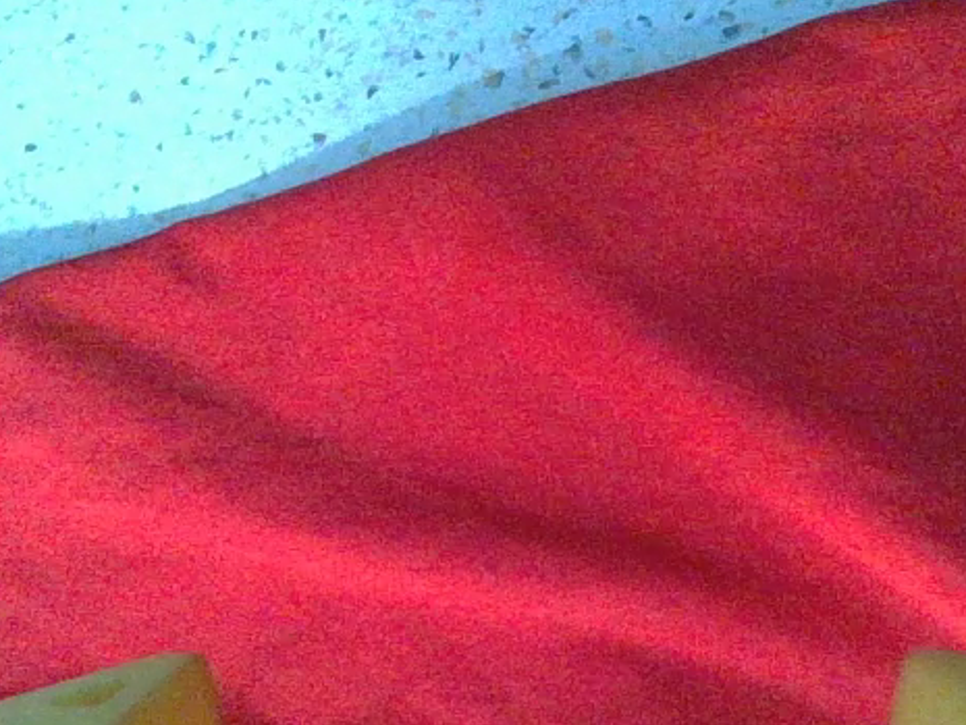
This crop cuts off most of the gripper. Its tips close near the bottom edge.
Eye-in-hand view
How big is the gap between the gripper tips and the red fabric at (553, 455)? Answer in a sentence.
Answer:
That's about 0.059 m.
